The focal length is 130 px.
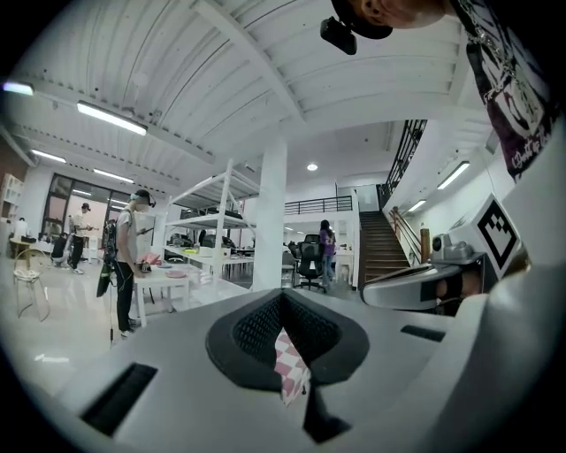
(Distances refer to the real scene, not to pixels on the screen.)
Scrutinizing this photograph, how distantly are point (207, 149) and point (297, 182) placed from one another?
632.8cm

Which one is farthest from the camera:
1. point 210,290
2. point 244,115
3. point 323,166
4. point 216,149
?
point 323,166

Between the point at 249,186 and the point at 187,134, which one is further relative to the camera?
the point at 187,134

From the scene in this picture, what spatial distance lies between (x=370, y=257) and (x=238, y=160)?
393.2 centimetres

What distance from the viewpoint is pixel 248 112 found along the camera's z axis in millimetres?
1480

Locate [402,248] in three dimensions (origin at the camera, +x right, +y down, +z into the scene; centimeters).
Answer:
(346.3, 67.1, 298.1)

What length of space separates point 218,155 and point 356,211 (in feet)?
10.72

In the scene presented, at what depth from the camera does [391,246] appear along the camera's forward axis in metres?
3.28

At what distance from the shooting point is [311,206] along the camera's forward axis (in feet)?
24.29

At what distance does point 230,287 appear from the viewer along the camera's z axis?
155.2cm

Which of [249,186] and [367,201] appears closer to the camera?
[249,186]

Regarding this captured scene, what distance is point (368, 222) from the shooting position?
16.517ft

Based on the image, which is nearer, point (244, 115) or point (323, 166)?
point (244, 115)

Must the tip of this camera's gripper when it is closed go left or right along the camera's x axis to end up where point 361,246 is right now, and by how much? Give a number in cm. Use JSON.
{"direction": "right", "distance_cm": 168.2}

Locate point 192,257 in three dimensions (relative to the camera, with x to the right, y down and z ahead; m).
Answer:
(-0.960, 0.363, 1.273)

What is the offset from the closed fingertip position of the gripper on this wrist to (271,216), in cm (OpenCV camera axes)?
(-10.5, -14.4, 134.0)

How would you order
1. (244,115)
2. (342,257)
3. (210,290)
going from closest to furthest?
(210,290) → (244,115) → (342,257)

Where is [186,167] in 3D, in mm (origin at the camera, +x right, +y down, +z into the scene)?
(-2374, -1432, 2790)

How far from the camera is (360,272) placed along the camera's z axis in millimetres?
2452

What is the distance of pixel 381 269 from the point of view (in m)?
2.69

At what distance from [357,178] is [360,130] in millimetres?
3286

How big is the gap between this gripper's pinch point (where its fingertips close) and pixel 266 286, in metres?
1.35

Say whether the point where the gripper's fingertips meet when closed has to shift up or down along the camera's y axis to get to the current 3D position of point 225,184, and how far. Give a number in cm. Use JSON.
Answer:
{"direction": "up", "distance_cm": 42.9}

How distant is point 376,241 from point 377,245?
0.696ft

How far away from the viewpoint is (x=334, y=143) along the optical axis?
5.14 m

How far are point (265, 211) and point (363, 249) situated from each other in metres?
2.28

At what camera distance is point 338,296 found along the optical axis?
2208mm
